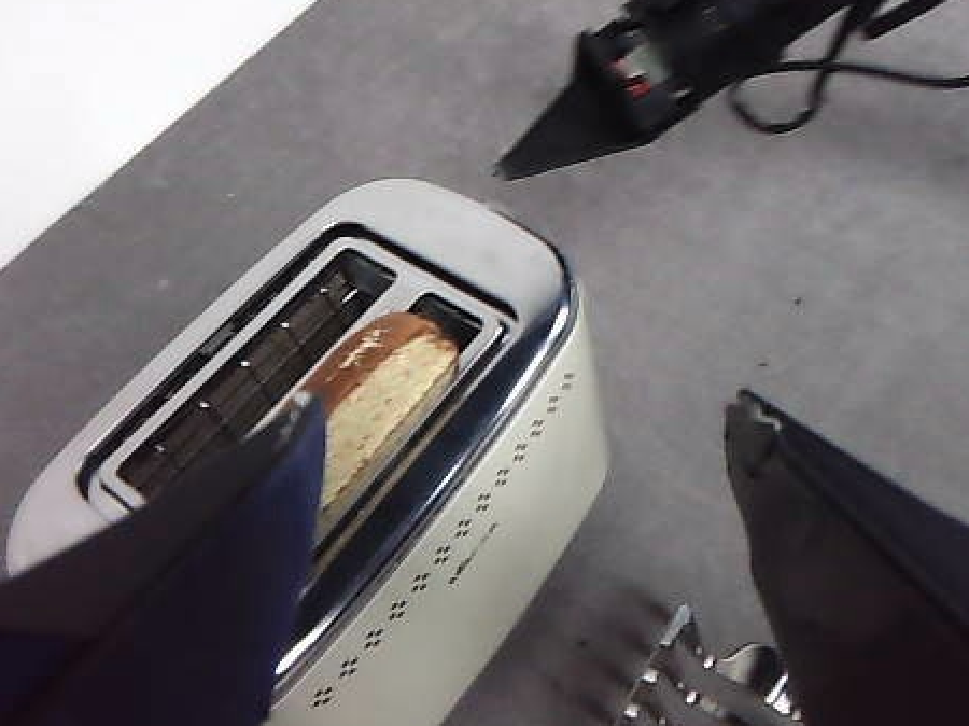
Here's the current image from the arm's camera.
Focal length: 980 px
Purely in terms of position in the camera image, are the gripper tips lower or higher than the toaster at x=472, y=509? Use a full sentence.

The gripper tips are higher in the camera image.

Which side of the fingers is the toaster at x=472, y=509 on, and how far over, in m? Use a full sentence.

To line the gripper up with the toaster at x=472, y=509, it needs to move 0.023 metres left.

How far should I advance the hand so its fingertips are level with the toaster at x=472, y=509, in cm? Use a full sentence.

The forward distance from the fingertips along the approach axis to the toaster at x=472, y=509 is 22.5 centimetres.

